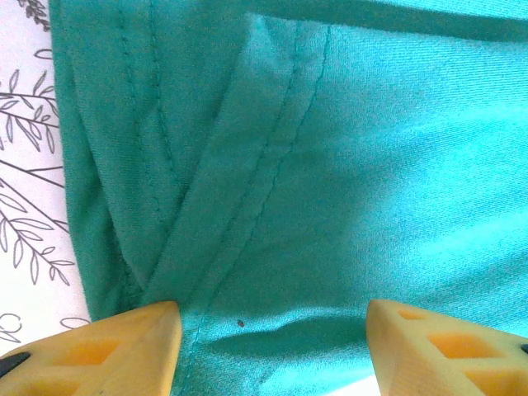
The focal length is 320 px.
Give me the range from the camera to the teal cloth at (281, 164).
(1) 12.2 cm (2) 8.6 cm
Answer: (2) 8.6 cm
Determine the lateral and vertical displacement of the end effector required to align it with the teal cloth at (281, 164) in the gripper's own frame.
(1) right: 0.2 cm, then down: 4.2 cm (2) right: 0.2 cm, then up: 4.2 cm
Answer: (2) right: 0.2 cm, then up: 4.2 cm
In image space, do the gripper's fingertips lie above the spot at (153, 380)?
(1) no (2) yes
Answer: (2) yes
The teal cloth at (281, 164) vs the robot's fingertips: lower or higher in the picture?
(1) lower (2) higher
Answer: (2) higher
